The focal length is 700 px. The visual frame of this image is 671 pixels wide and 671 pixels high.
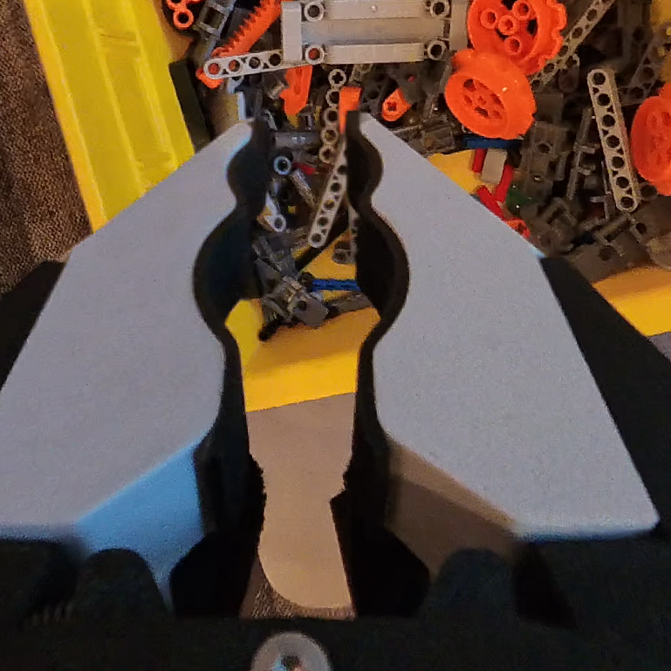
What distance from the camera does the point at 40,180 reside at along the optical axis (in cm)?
107.0

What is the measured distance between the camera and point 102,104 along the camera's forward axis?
219 millimetres

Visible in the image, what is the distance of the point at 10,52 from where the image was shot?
1.01m

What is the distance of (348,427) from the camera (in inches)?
13.44

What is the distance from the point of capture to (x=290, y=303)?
0.985ft

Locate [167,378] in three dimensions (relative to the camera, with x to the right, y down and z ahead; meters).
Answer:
(-0.019, 0.003, 0.080)

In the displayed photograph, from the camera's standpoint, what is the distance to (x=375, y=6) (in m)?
0.24

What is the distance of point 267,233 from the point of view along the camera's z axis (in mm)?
296

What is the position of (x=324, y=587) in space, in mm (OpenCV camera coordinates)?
(-8, 113, 372)

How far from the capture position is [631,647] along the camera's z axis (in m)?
0.06

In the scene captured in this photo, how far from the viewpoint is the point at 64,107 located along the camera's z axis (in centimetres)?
20.4
